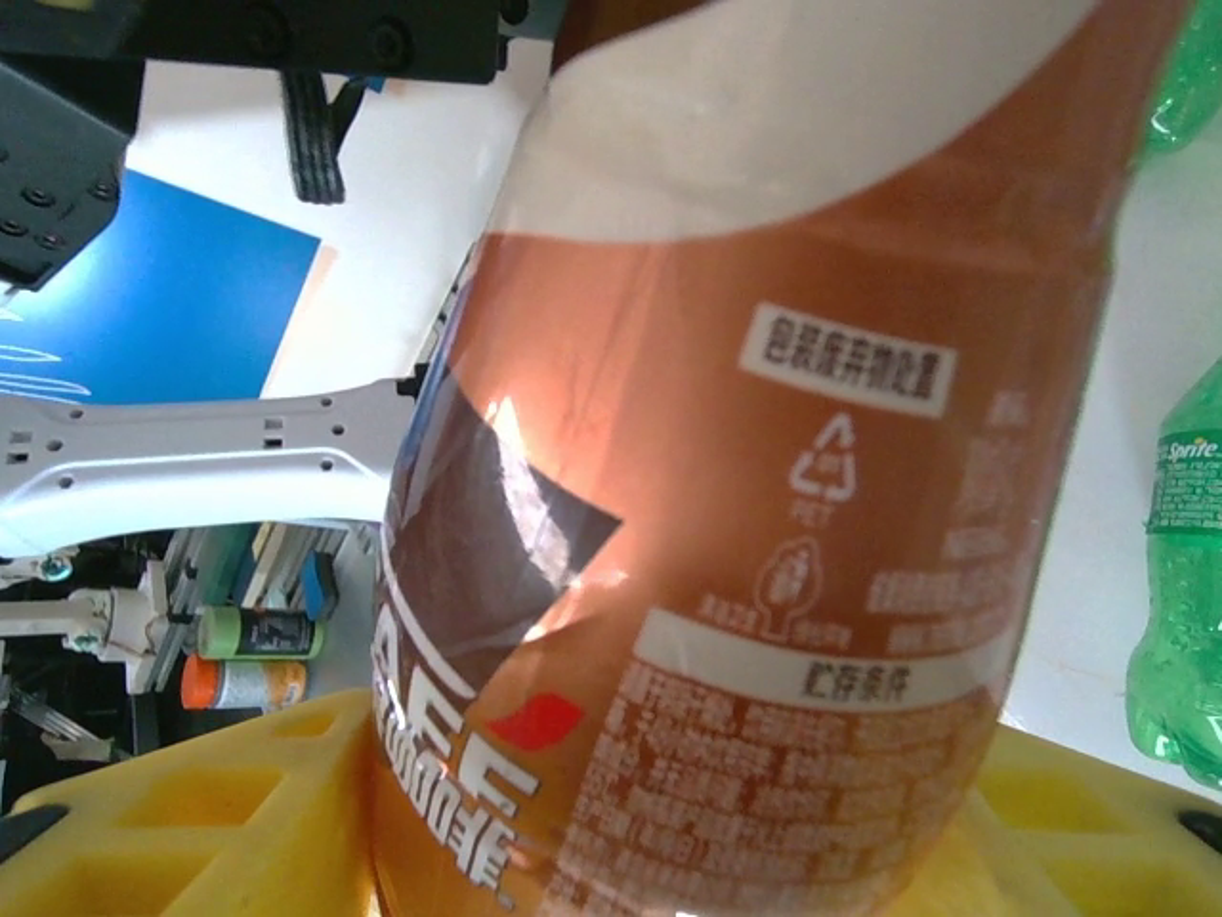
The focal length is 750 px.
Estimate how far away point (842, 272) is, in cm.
3.9
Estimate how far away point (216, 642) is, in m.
0.69
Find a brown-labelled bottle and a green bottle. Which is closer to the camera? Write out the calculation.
Brown-labelled bottle: at (764, 480), depth: about 4.2 cm
Green bottle: at (1184, 575), depth: about 21.5 cm
Compare the depths: 4.2 < 21.5
Closer to the camera: brown-labelled bottle
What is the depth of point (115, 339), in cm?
55.5
